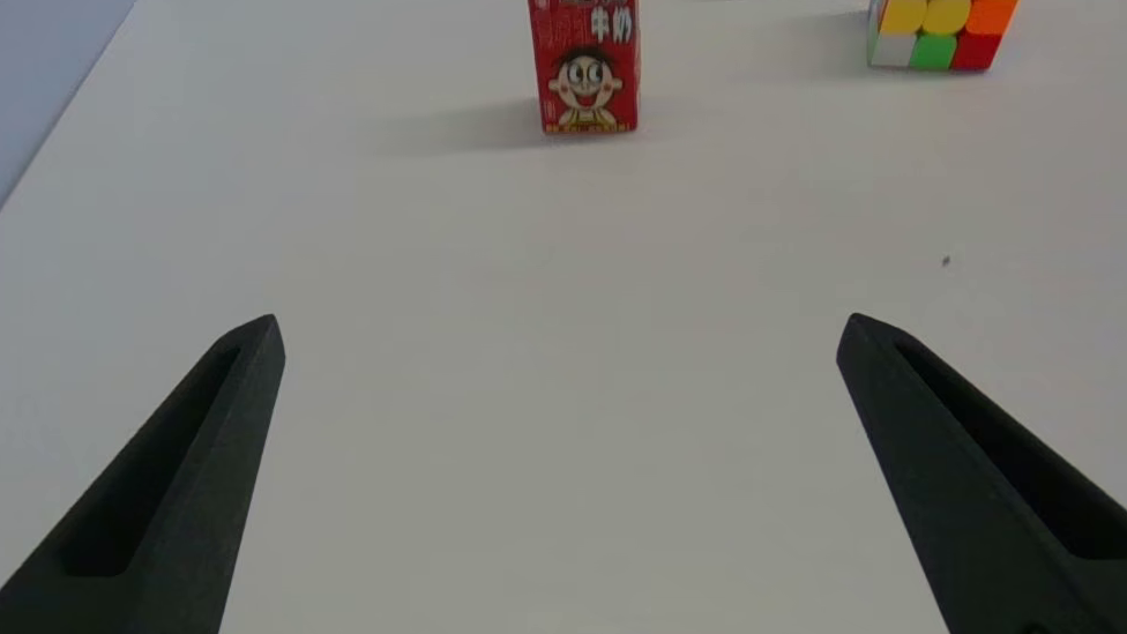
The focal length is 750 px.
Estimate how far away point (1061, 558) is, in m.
0.074
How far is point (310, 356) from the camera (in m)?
0.316
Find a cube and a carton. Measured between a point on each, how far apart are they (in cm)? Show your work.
Cube: at (948, 5), depth ≈ 34.8 cm
Carton: at (584, 44), depth ≈ 33.9 cm
Difference in the image plane ≈ 17.4 cm
Depth difference = 34.8 − 33.9 = 0.9 cm
Distance = √(difference in the image plane² + depth difference²) = √(17.4² + 0.9²) = 17.4 cm
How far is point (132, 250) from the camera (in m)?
0.371
